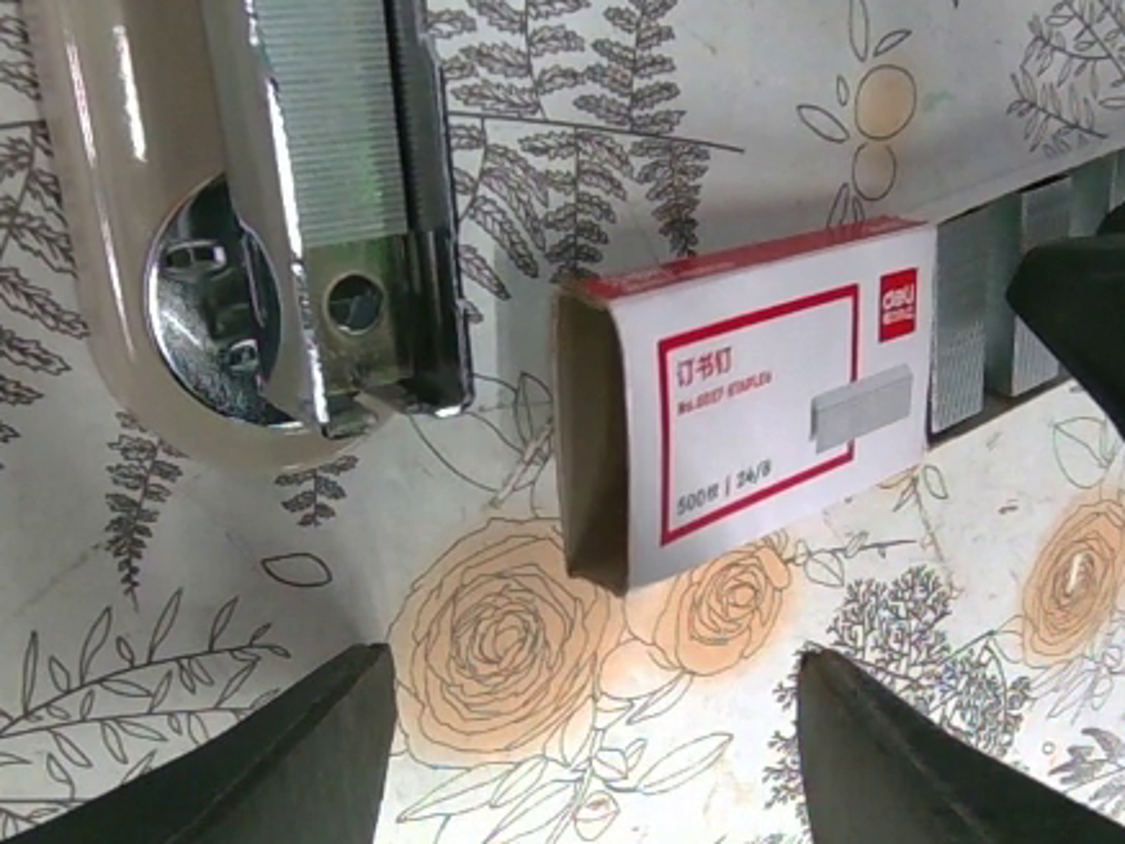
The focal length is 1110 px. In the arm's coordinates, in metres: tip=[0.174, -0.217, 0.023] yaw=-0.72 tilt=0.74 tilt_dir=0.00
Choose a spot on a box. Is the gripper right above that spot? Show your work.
Box: pixel (740, 356)
Going straight down, the gripper lands at: (528, 615)
Error right in the image ≈ 0.022 m
Error up in the image ≈ 0.040 m
Image right, in the arm's axes = (cos(yaw), sin(yaw)) = (cos(-0.72), sin(-0.72)) = (0.752, -0.659)
Image up, in the arm's axes = (-sin(yaw), cos(yaw)) = (0.659, 0.752)
Move = error right × image right + error up × image up = 0.022 × (0.752, -0.659) + 0.040 × (0.659, 0.752) = (0.043, 0.016) m
Target = tip + move = (0.174, -0.217) + (0.043, 0.016) = (0.217, -0.201) m
Distance to move = √(0.043² + 0.016²) = 0.046 m
Lined up (within 0.02 m)? 0.046 ≥ 0.02, so no
